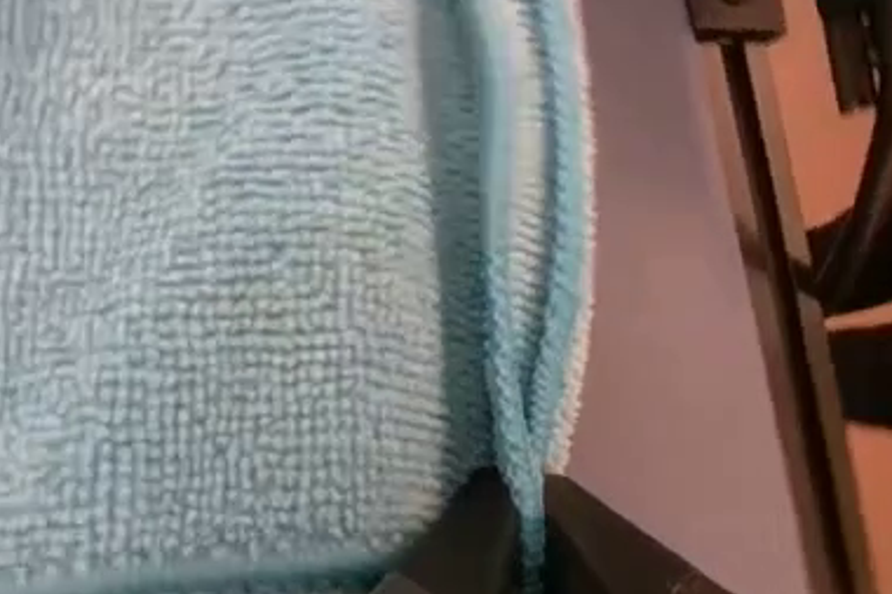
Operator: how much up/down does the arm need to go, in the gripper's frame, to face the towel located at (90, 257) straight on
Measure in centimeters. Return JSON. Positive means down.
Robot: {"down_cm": -3.7}
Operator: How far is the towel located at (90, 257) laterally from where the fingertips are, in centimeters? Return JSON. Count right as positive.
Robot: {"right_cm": -5.6}
